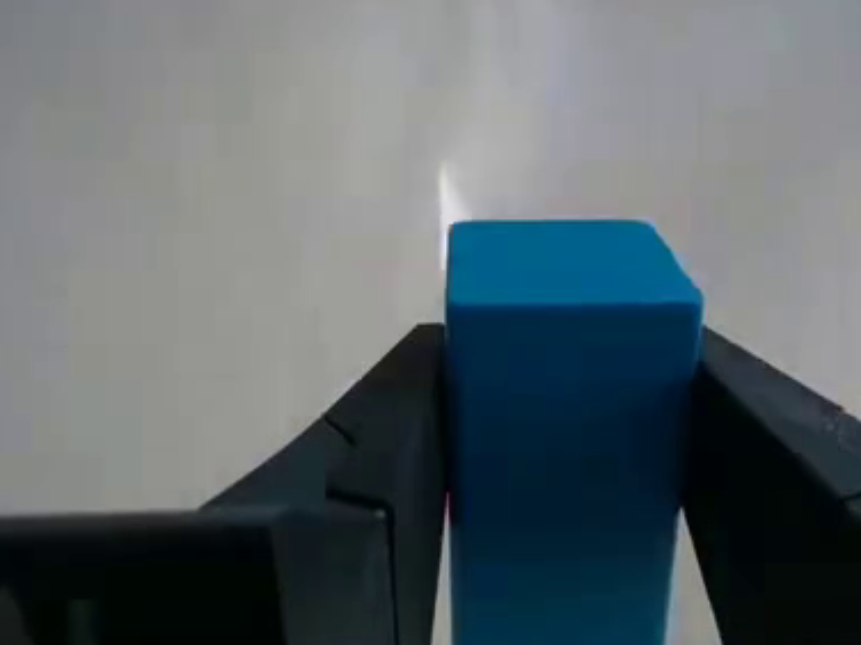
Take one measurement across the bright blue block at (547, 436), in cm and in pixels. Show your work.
True size ≈ 2.7 cm
Edges: (449, 436), (683, 436)
Size in the image = 683 - 449 = 234 px
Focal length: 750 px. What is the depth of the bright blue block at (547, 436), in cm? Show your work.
Distance from the camera = focal length * true size / size in the image = 750 * 2.7 / 234 = 8.7 cm
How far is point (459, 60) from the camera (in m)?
0.256
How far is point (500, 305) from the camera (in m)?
0.079
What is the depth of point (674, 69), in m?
0.258
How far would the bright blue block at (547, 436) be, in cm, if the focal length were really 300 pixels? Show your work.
Distance from the camera = focal length * true size / size in the image = 300 * 2.7 / 234 = 3.5 cm
